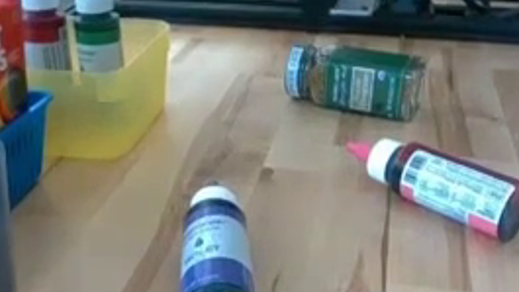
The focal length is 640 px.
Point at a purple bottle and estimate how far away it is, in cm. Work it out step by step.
Position in the image: (214, 255)
Edges: (181, 256), (250, 251)
Size in pixels = √((250 − 181)² + (256 − 251)²) = 69 px
Real size ≈ 3.3 cm
Depth = focal length × real size / size in pixels = 640 × 3.3 / 69 = 30.6 cm
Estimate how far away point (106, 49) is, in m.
0.49
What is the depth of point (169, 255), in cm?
38.3
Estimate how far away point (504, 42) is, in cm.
71.4
